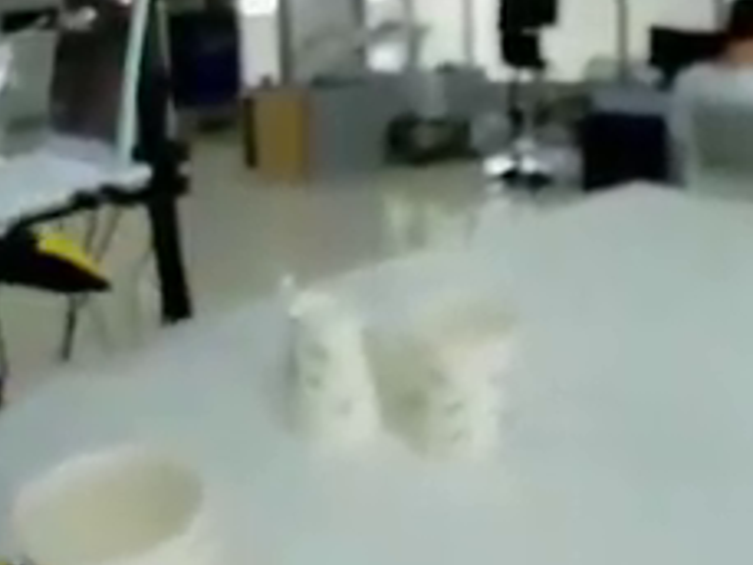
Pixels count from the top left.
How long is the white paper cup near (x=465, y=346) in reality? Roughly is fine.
It comes to about 10 centimeters.

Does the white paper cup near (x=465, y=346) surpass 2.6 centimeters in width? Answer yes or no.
yes

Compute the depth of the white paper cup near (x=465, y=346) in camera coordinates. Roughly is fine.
The depth is 38 centimeters.

